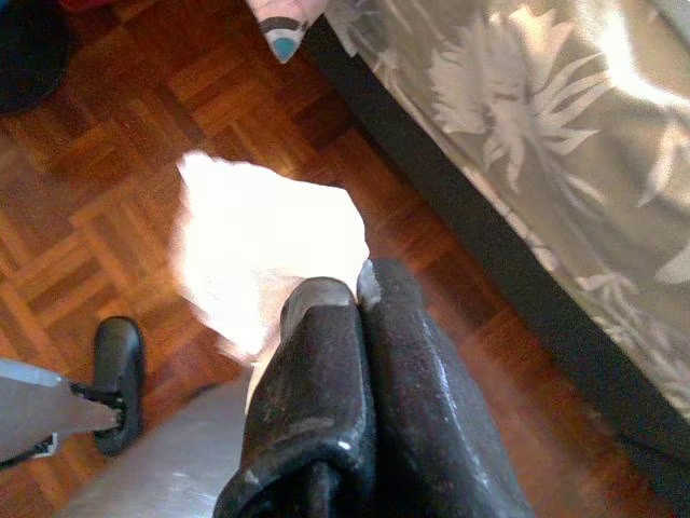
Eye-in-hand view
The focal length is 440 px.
closer to viewer pixel (x=426, y=125) vs pixel (x=654, y=98) ... pixel (x=654, y=98)
pixel (x=539, y=273) distance from lens ... 55.2 cm
pixel (x=273, y=235) compared to pixel (x=150, y=39), nearer ... pixel (x=273, y=235)
straight-line distance pixel (x=95, y=149) to pixel (x=426, y=125) ... 53.0 cm
pixel (x=95, y=149)/pixel (x=421, y=125) closer to camera ... pixel (x=421, y=125)
distance pixel (x=654, y=98) to pixel (x=421, y=125) ... 27.0 cm
